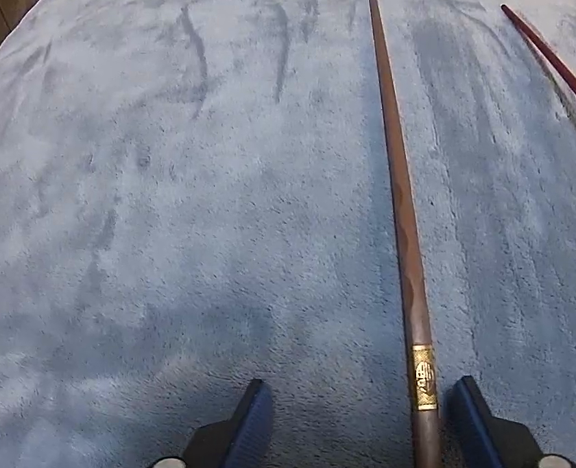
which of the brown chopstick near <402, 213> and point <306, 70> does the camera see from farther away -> Point <306, 70>.
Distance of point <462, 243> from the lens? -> 13.9 centimetres.
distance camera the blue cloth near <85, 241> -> 15.4 centimetres.
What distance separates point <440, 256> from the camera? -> 13.7 centimetres.
